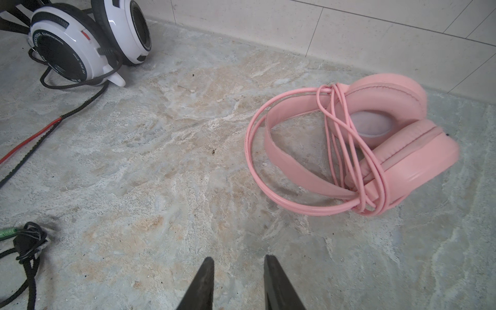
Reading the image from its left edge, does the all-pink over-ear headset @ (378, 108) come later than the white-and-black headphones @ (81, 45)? yes
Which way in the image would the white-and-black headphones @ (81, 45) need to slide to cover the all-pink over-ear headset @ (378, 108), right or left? right
